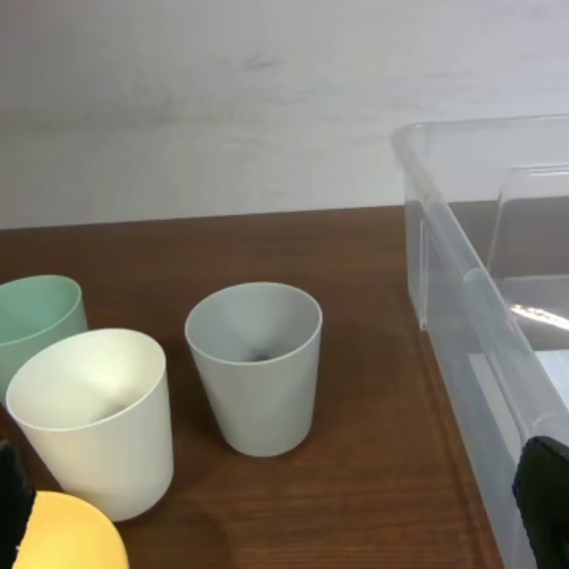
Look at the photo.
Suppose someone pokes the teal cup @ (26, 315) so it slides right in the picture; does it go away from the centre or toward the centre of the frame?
toward the centre

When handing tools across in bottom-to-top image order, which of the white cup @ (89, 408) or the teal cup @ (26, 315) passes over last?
the teal cup

